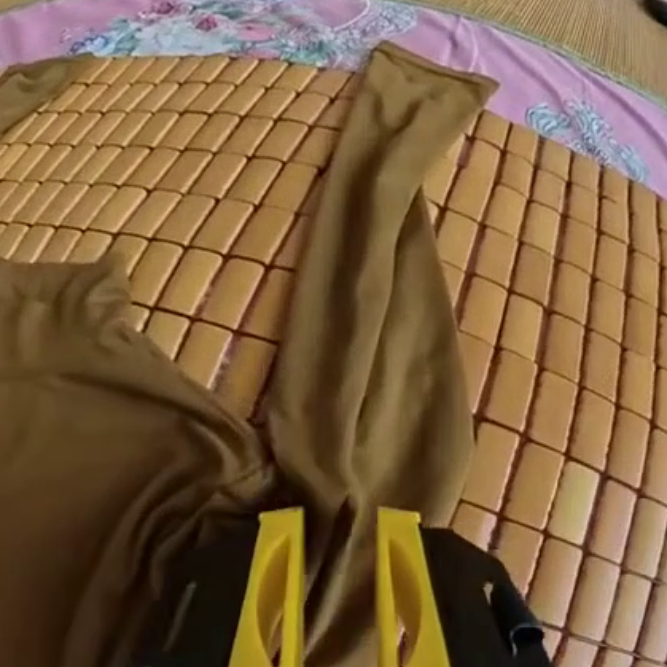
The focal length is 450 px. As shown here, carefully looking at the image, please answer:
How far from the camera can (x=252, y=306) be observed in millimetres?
224

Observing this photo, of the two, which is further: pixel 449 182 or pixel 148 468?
pixel 449 182

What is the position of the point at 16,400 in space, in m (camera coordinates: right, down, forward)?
(-0.163, 0.021, 0.200)

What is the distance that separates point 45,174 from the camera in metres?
0.288

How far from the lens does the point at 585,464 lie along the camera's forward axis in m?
0.191

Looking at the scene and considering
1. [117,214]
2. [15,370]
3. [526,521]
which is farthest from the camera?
[117,214]

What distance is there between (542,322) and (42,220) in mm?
303

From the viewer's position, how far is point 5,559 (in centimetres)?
15.9

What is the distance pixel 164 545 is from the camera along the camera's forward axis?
0.535 feet

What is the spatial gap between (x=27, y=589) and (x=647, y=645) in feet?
0.998

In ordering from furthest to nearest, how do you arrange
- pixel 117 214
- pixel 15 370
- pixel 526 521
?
pixel 117 214, pixel 15 370, pixel 526 521

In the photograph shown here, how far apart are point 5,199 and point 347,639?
356 millimetres

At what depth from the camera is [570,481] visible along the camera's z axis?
0.186 metres

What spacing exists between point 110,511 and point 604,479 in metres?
0.235

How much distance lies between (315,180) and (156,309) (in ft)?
0.387

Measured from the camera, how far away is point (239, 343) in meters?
0.213

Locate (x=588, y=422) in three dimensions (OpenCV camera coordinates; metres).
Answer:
(0.126, 0.036, 0.200)

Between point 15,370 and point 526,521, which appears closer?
point 526,521

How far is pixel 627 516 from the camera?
0.178 meters

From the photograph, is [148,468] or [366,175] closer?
[148,468]

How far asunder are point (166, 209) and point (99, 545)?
188 millimetres

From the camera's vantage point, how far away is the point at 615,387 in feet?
0.696

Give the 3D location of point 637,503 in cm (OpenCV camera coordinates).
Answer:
(15.5, 7.2, 18.3)
